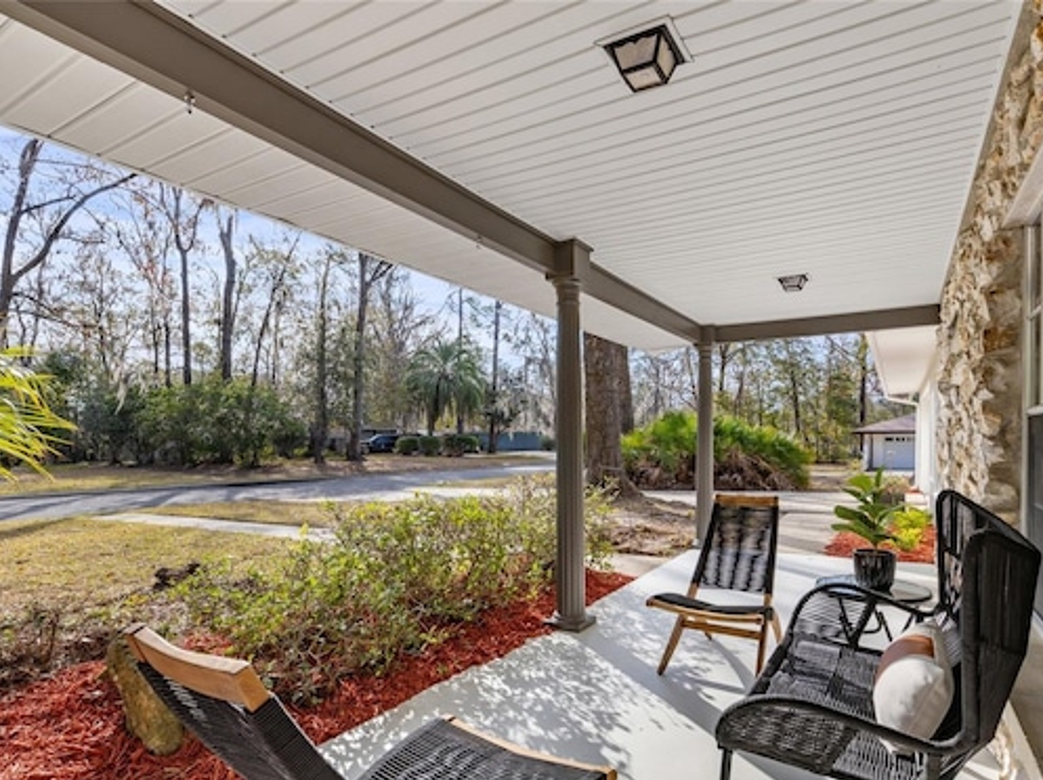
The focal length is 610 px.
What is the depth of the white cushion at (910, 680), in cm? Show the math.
Endpoints: (922, 622), (922, 740)
Actual size ~ 33.5 cm
Size in the image = 740 - 622 = 118 px
Distance from the camera = focal length * actual size / size in the image = 610 * 33.5 / 118 = 173.2 cm
